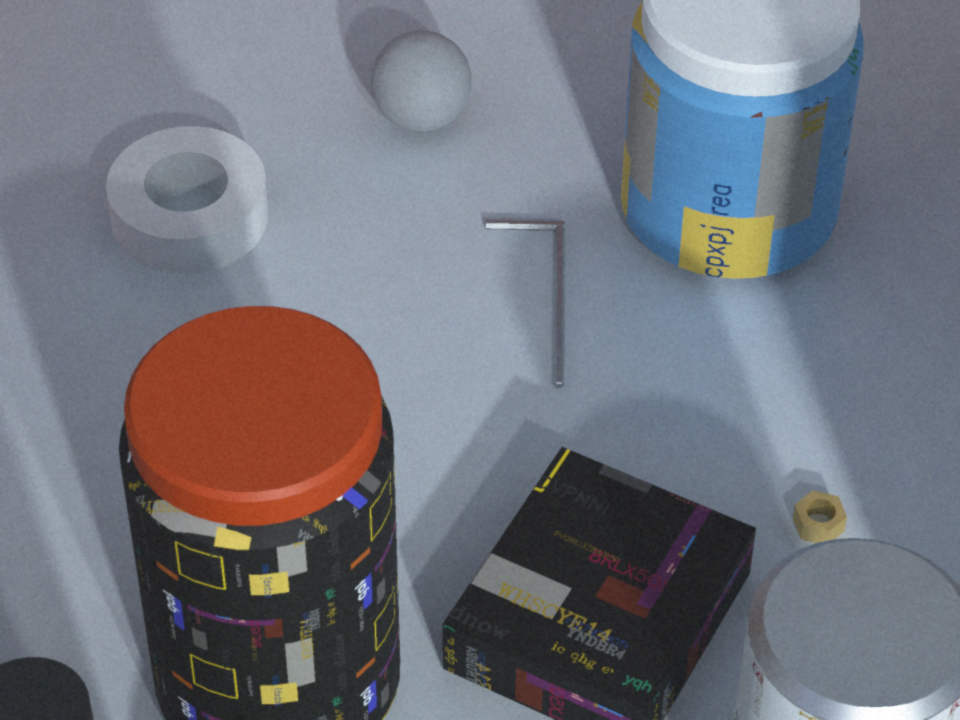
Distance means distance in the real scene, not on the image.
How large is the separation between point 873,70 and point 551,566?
30.5cm

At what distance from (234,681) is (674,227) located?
271 millimetres

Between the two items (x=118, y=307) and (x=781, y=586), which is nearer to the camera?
(x=781, y=586)

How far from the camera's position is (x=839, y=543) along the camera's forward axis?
773mm

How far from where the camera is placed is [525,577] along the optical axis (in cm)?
88.1

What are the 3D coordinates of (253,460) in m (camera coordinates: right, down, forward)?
(-0.065, 0.029, 0.762)

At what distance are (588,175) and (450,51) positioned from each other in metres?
0.072

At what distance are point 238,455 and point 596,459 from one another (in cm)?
21.8

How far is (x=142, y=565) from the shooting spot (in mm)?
806

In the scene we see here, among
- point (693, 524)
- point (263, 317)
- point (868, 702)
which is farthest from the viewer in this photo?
point (693, 524)

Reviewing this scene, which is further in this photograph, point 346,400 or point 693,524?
point 693,524

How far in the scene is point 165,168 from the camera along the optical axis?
1.026 metres

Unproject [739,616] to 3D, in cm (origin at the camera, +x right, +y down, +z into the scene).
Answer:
(8.8, 8.7, 90.5)

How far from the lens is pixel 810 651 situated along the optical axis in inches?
29.46

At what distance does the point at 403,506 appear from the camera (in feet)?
3.069

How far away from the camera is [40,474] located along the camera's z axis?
94.4cm

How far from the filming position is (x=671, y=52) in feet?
3.073
